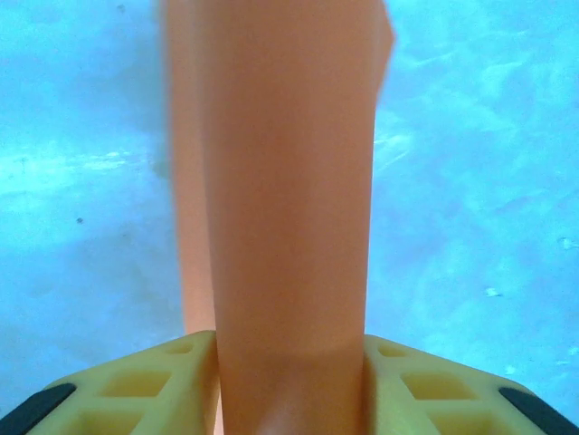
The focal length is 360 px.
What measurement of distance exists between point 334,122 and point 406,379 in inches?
2.03

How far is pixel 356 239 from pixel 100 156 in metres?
0.101

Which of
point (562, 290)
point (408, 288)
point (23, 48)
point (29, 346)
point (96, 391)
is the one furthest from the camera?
point (562, 290)

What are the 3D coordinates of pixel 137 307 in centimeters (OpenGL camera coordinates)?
(-5.8, -3.5, -14.1)

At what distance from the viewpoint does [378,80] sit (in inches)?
5.71

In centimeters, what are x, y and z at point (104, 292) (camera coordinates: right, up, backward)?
(-6.9, -2.8, -13.6)

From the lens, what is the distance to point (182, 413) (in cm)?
6.3

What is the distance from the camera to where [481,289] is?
184 millimetres

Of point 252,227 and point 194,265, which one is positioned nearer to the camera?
point 252,227

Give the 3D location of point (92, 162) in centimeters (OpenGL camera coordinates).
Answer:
(-6.8, 2.0, -12.5)

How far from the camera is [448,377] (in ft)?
0.232

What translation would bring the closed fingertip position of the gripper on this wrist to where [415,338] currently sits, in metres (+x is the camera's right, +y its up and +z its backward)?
(0.066, -0.026, -0.087)

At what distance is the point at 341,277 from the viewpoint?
0.221ft

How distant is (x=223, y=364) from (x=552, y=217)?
192mm

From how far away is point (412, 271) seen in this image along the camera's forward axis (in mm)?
170

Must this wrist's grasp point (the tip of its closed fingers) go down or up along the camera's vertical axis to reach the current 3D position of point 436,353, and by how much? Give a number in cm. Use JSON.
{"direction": "down", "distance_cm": 3.6}

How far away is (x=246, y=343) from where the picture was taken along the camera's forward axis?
6.9 centimetres

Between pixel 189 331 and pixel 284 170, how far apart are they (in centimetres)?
11.1

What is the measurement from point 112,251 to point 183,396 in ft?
0.282

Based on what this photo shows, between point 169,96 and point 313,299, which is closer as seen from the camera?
point 313,299

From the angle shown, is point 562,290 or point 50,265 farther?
point 562,290

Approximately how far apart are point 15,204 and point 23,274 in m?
0.026

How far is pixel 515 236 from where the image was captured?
182mm

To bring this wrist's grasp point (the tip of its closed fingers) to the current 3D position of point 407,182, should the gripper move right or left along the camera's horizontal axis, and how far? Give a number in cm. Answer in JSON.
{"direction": "right", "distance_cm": 5.5}

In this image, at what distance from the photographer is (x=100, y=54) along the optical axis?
0.389 ft

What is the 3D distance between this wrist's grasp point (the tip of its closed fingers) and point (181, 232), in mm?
67

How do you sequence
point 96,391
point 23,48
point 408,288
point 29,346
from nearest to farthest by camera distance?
1. point 96,391
2. point 23,48
3. point 29,346
4. point 408,288
